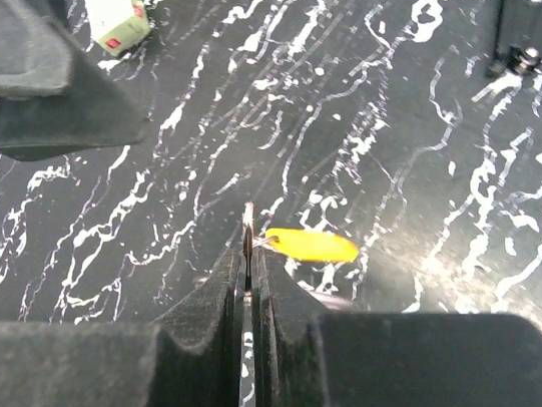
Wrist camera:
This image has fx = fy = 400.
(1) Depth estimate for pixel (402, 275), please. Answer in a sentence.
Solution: The range from the camera to pixel (402, 275) is 30.1 cm.
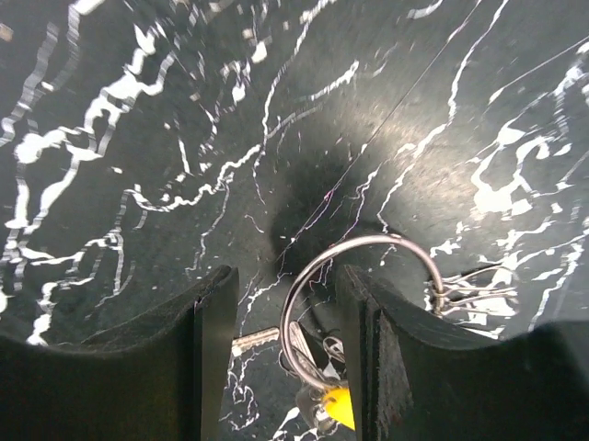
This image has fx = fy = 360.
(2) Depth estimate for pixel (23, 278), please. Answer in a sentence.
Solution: The range from the camera to pixel (23, 278) is 22.8 cm.
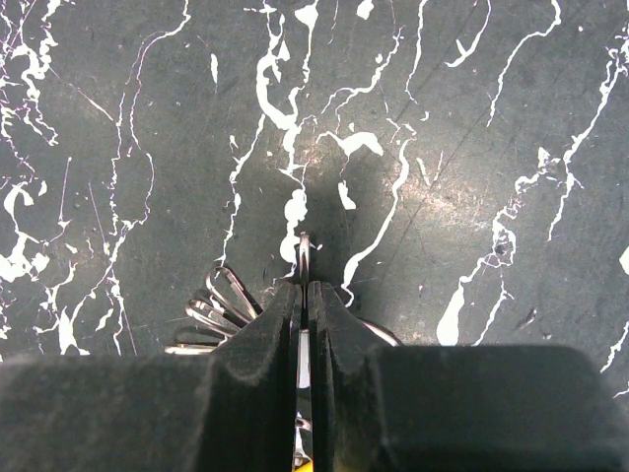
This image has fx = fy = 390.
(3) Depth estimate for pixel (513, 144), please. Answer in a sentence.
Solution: The range from the camera to pixel (513, 144) is 14.1 cm.
